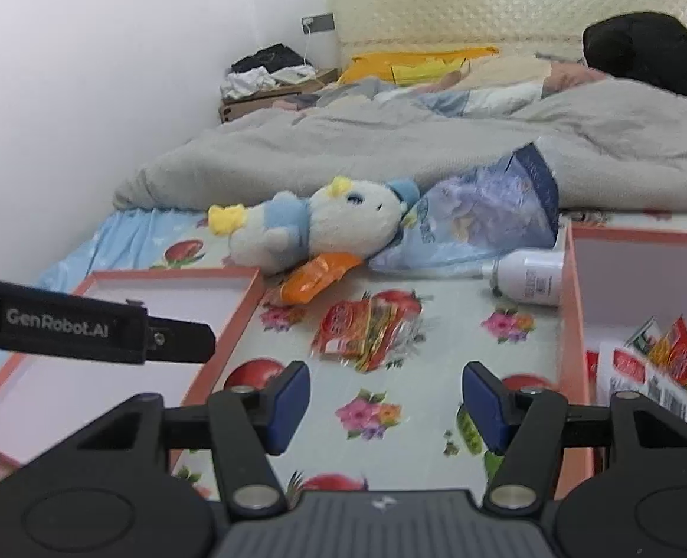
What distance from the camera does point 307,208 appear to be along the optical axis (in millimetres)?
557

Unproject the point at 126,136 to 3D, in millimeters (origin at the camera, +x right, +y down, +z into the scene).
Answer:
(-781, -492, 1363)

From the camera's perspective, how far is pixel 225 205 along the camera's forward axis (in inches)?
31.24

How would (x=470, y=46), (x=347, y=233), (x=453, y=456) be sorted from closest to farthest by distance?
1. (x=453, y=456)
2. (x=347, y=233)
3. (x=470, y=46)

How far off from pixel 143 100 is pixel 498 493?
1701mm

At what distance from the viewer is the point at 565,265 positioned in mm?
362

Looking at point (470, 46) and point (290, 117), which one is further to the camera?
point (470, 46)

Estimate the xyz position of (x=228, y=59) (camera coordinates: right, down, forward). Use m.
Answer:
(-0.569, -1.034, 1.856)

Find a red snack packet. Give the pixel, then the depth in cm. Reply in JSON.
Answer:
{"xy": [365, 329], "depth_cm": 45.6}

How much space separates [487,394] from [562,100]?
911mm

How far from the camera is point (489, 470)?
0.302 metres

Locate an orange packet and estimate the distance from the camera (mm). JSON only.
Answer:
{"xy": [318, 276], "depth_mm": 490}

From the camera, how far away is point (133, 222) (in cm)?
84.0

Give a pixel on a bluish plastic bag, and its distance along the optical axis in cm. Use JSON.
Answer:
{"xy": [488, 214], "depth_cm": 50.9}

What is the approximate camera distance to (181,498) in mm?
55

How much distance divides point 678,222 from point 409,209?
416mm

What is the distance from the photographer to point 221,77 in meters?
1.825

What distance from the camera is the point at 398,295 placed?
50.8 cm

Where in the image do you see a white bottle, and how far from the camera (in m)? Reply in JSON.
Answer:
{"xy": [529, 269], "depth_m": 0.429}

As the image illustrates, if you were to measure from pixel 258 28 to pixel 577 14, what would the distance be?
159.3 centimetres

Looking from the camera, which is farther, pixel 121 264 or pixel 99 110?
pixel 99 110
